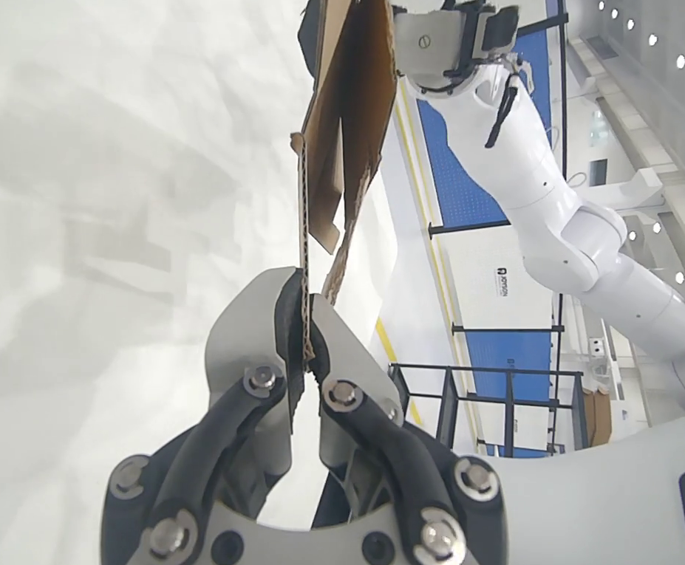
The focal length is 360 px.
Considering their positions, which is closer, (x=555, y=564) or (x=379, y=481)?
(x=379, y=481)

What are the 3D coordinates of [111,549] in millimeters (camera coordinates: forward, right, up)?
(55, -41, -48)

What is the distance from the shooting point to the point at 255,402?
82mm

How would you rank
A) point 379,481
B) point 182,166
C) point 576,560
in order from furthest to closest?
point 576,560 > point 182,166 > point 379,481

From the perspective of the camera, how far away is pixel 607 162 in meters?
5.445

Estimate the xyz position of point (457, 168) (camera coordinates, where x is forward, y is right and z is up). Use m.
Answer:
(3.319, 1.026, 1.022)

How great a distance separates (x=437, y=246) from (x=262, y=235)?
3651 mm

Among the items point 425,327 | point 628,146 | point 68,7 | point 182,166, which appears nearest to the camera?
point 68,7

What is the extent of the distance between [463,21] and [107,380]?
337 mm

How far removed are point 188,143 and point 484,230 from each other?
11.909 feet

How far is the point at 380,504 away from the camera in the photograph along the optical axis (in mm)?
72

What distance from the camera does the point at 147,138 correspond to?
238mm

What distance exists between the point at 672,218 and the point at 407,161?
4.281 metres

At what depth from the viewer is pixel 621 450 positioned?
1.462ft

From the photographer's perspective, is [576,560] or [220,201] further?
[576,560]

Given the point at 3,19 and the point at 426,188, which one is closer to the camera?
the point at 3,19

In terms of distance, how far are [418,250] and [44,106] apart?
10.648 feet

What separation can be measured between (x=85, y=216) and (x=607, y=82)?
750.5cm

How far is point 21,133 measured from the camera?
6.55 inches

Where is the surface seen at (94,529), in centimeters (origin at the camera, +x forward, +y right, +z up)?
(17.9, -14.4, -14.4)

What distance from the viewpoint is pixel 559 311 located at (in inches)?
142.95

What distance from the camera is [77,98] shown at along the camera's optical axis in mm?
195

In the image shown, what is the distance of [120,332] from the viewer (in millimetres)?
210
